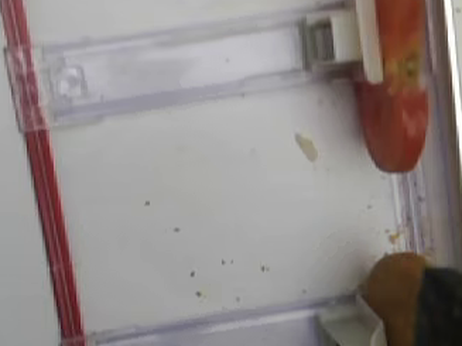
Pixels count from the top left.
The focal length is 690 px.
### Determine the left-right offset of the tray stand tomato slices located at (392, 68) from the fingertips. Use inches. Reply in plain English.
I need to move sideways to line up with the tray stand tomato slices located at (392, 68), and the move is 3.3 inches to the right.

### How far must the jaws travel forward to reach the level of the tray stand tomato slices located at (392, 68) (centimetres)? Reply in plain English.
Along where the gripper points, the separation between its tips and the tray stand tomato slices located at (392, 68) is 15.7 centimetres.

